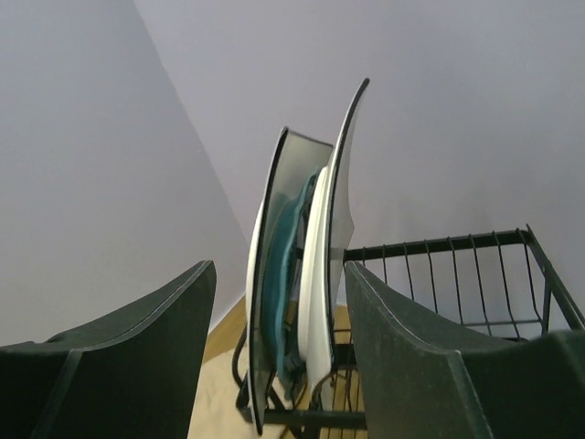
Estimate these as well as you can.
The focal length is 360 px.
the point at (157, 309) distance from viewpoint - 9.2 cm
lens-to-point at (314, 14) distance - 46.6 cm
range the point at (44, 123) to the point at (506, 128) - 62.5 cm
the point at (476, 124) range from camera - 44.1 cm
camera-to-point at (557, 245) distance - 46.5 cm
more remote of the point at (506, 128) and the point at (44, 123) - the point at (44, 123)
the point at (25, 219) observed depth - 50.5 cm
